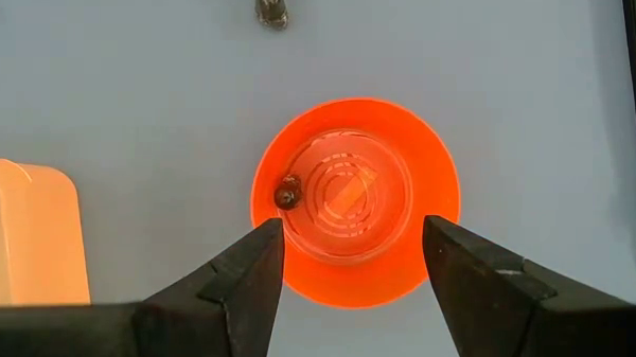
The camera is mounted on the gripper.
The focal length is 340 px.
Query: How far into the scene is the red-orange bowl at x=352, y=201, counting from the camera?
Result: roughly 23 centimeters
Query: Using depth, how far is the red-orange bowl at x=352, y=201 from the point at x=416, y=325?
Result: roughly 10 centimeters
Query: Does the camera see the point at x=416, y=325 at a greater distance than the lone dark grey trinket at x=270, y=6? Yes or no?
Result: yes
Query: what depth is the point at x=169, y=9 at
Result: roughly 22 centimeters
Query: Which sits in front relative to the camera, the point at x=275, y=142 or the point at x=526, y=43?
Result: the point at x=275, y=142
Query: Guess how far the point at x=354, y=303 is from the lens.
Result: roughly 19 centimeters
